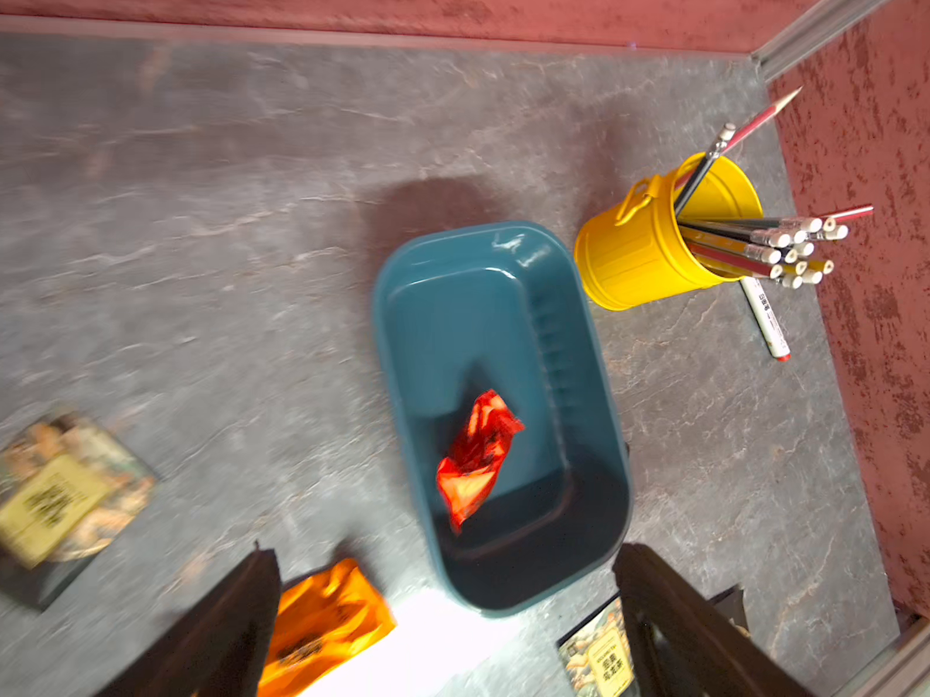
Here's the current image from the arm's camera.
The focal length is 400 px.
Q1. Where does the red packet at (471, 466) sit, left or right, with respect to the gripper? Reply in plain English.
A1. The side of the gripper that the red packet at (471, 466) is on is the right.

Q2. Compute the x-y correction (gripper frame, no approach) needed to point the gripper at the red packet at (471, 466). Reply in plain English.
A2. In the tool frame, pointing the fingers straight at the red packet at (471, 466) calls for a shift of 1.7cm right and 12.0cm down.

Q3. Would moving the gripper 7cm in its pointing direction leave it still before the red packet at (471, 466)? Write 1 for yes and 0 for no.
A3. 1

